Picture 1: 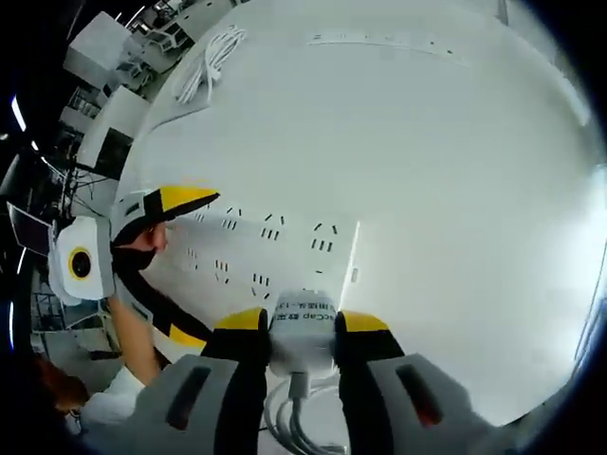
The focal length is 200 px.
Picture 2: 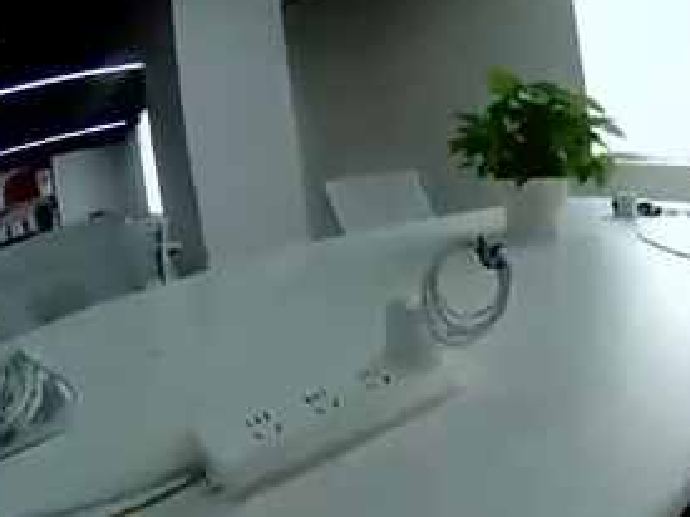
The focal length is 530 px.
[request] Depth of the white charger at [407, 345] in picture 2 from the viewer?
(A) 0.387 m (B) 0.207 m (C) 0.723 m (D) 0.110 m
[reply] A
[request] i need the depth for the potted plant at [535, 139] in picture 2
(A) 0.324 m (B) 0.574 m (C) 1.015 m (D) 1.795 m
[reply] C
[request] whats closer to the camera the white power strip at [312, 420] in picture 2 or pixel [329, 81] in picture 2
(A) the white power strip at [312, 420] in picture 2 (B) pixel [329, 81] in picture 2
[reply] A
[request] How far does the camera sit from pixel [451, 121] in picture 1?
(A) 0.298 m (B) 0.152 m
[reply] B
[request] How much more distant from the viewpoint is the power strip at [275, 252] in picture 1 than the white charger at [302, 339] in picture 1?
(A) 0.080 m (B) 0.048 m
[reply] A
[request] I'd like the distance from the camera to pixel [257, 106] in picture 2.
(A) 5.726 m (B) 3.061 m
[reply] B
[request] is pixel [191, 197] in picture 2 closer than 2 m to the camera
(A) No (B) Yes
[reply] A
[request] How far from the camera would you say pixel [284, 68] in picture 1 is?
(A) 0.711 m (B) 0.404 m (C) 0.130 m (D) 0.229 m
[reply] D
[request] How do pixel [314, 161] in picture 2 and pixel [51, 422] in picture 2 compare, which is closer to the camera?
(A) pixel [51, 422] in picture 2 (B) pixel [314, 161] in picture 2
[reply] A
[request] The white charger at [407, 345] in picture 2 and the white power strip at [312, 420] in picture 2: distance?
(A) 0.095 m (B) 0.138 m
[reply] A
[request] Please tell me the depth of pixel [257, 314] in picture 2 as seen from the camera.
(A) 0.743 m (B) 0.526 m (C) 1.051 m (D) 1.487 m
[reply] A
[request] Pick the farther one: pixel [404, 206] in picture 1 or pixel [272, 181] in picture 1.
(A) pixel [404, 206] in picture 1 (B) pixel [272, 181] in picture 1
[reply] B
